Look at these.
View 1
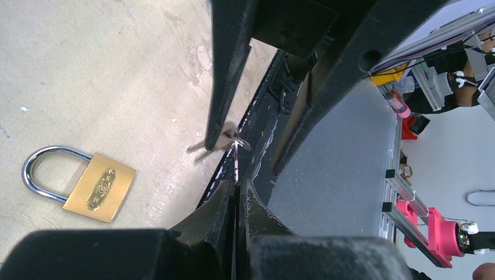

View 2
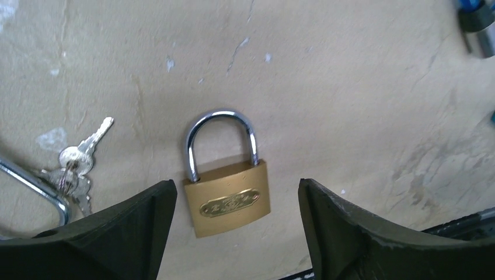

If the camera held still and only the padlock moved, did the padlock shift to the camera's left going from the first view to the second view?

No.

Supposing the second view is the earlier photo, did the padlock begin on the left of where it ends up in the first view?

No.

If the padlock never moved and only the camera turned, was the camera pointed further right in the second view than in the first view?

No.

